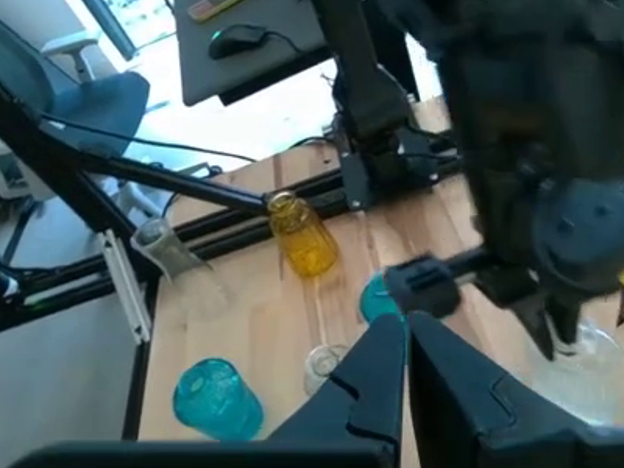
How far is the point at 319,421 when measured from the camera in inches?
2.39

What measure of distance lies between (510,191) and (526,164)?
0.016m

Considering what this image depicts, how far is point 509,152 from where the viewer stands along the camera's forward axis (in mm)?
244

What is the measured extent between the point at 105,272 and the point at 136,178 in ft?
0.768

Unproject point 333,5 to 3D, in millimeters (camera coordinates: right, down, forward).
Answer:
(22, -221, 494)

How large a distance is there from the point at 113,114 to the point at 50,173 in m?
1.427

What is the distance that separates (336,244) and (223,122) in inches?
77.30

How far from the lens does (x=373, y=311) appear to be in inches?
18.57

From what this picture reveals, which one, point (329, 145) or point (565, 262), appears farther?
point (329, 145)

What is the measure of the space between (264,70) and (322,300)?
1.722 feet

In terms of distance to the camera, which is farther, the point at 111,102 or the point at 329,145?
the point at 111,102

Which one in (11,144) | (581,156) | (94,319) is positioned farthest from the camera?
(94,319)

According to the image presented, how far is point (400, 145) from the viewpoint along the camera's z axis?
2.190ft

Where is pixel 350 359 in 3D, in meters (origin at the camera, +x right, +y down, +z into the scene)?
(0.006, 0.020, 0.079)

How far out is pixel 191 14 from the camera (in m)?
1.239

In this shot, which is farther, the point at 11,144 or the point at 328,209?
the point at 328,209

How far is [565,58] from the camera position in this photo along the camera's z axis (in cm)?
17.5

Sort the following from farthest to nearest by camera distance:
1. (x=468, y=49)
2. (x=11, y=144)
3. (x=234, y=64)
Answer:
(x=234, y=64) → (x=11, y=144) → (x=468, y=49)

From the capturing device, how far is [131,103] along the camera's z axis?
193.3 centimetres

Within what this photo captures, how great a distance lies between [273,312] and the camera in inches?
24.77

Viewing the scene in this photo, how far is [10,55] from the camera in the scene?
6.531ft

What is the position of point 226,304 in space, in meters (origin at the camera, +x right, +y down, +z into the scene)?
(-0.108, 0.093, 0.667)

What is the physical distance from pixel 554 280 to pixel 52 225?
2.925 metres
